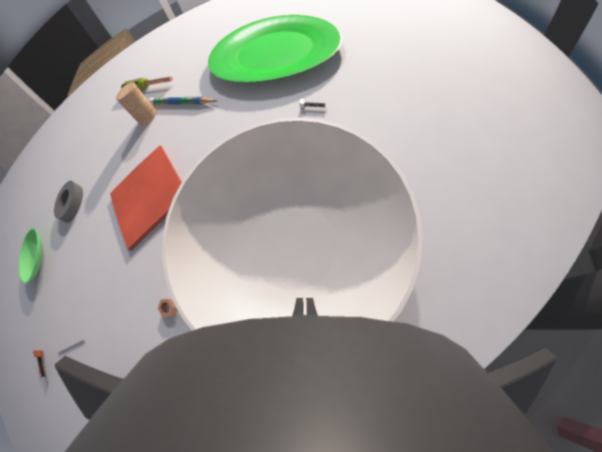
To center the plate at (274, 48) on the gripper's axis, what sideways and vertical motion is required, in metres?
Aligning the claw with the plate at (274, 48) in the end effector's frame takes 0.042 m to the left and 0.254 m up.
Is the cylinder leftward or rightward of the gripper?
Relative to my fingers, the cylinder is on my left.
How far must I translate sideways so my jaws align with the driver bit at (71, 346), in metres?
The lateral move that lines the hand up with the driver bit at (71, 346) is 0.293 m to the left.
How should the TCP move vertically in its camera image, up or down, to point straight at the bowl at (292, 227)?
As shown by the wrist cam, the gripper reaches the bowl at (292, 227) in aim by moving up.
